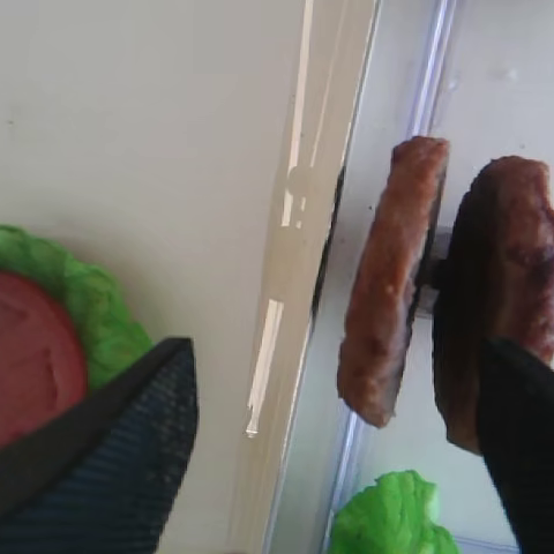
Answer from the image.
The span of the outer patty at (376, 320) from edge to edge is 14 mm.
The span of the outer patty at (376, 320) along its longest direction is 76 mm.
